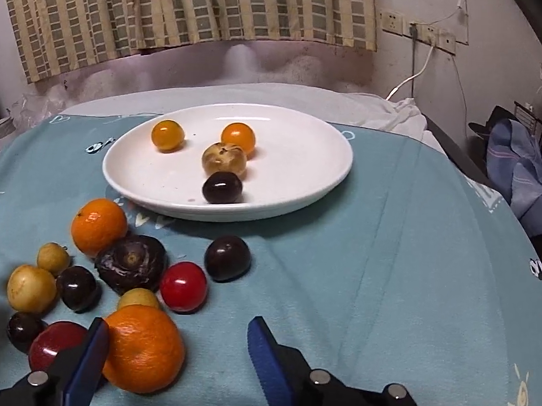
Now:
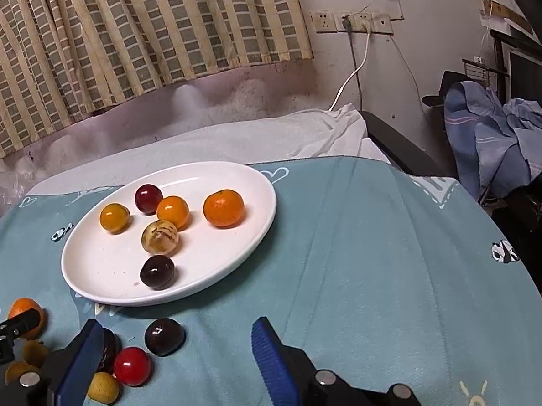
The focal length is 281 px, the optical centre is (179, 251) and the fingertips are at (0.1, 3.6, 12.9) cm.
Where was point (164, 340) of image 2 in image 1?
[229, 261]
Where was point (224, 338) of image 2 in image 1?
[296, 273]
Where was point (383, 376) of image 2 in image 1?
[459, 339]
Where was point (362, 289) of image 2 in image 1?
[436, 252]
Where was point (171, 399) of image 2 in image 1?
[229, 333]
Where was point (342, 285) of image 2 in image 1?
[417, 245]
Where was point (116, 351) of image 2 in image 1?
[164, 266]
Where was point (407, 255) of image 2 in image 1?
[471, 235]
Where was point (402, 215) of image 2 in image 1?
[464, 202]
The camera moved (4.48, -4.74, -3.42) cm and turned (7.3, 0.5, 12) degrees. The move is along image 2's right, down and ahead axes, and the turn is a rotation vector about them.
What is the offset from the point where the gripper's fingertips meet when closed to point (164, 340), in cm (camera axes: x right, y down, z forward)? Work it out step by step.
Same point in image 1: (229, 261)
Lens distortion: small
With the camera's turn undone = (229, 261) rotated by (-7.3, -0.5, -12) degrees = (232, 286)
Disparity in x = 232 - 164 = 68 px
Pixels from centre = 232 - 179 = 53 px
Depth = (focal length × move right - pixels from centre × move ahead) / disparity = (281 × 4.48 - 53 × (-3.42)) / 68 = (1258.88 - (-181.26)) / 68 = 1440.14 / 68 = 21.2 cm
Right of the camera ≈ -1.2 cm
Down from the camera ≈ 6.9 cm
From the fingertips = (right, down, depth) - fingertips = (-1.2, 6.9, 21.2) - (0.1, 3.6, 12.9) = (-1.3, 3.3, 8.3) cm
Between the fingers? no
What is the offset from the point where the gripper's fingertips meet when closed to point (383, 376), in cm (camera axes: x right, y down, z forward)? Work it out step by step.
Same point in image 1: (459, 339)
Lens distortion: too large to triangulate
Depth by eye ≈ 12.5 cm
Right of the camera ≈ 12.5 cm
Down from the camera ≈ 7.6 cm
From the fingertips = (right, down, depth) - fingertips = (12.5, 7.6, 12.5) - (0.1, 3.6, 12.9) = (12.4, 4.0, -0.4) cm
Between the fingers? no
